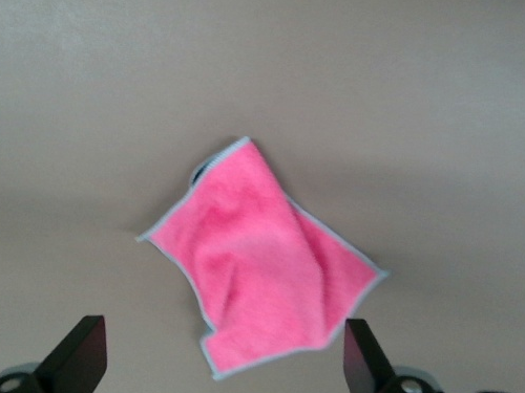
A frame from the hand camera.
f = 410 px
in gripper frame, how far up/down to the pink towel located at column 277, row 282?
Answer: Down: 7.5 centimeters.
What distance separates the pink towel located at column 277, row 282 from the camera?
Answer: 41.8 centimeters.
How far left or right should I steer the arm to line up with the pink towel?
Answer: Right: 3.6 centimeters.
